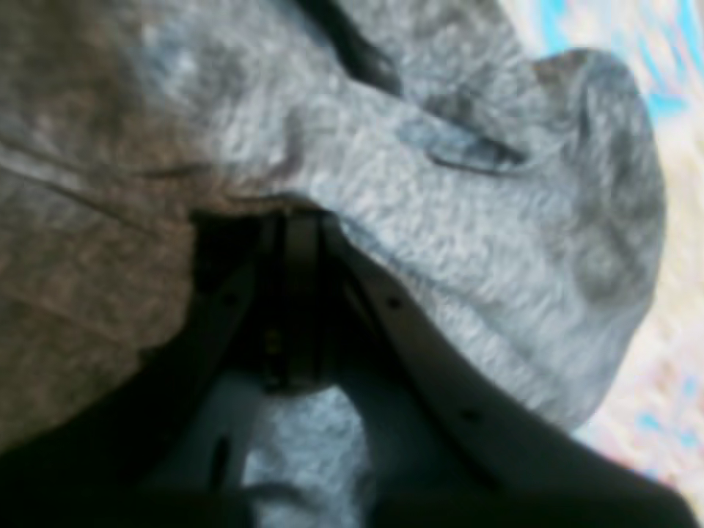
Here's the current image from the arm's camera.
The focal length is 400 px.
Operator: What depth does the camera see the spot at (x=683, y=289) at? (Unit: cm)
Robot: 18.6 centimetres
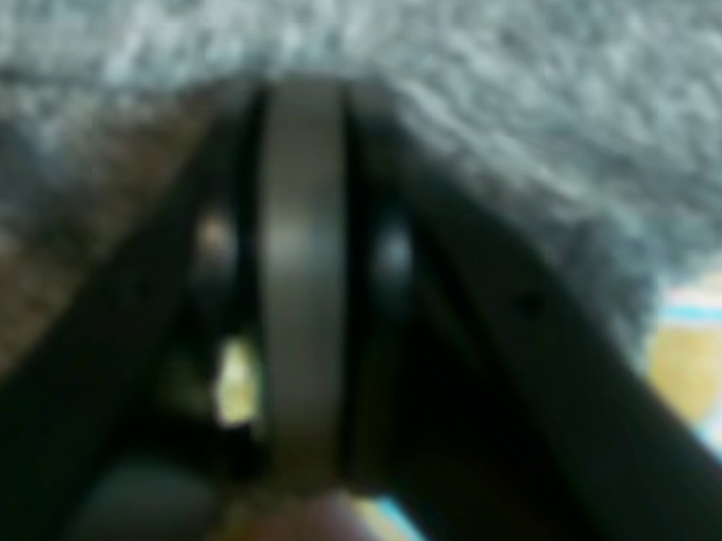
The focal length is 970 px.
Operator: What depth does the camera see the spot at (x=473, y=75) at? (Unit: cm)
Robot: 11.6 centimetres
